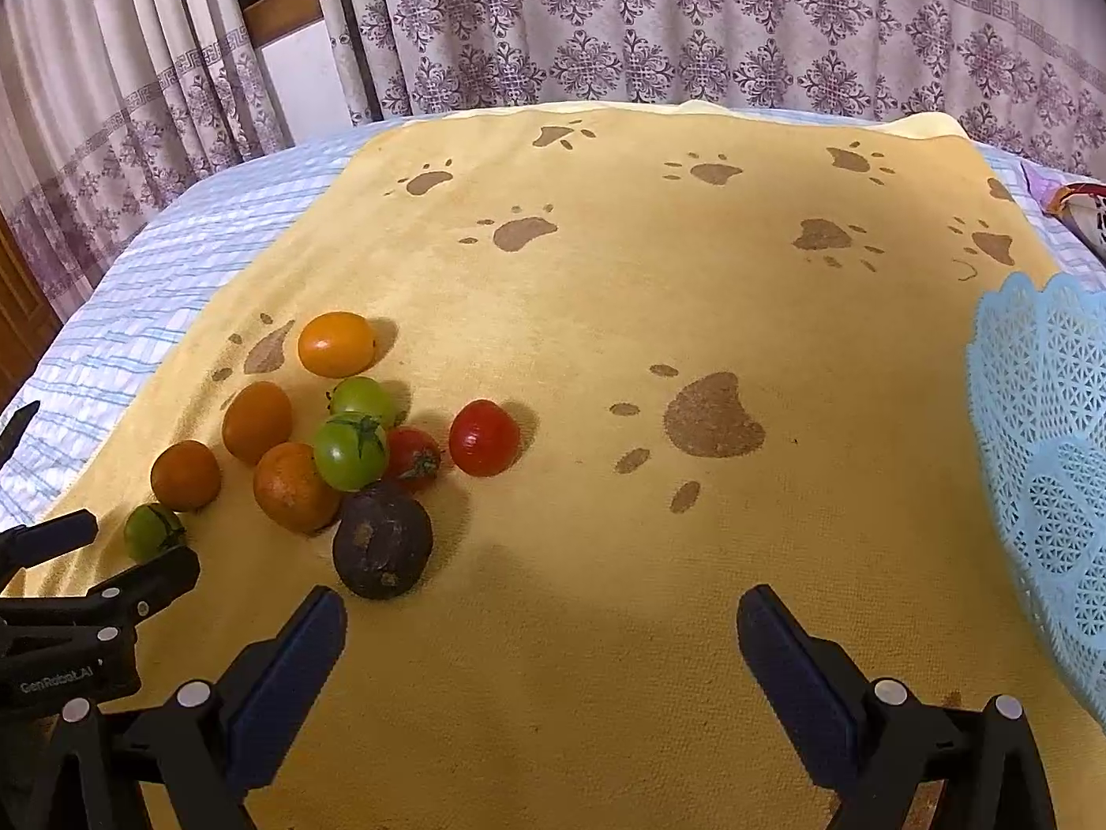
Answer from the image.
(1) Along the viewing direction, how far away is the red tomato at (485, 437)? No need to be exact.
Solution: Approximately 18 centimeters
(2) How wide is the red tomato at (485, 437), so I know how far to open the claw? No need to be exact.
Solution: Approximately 3 centimeters
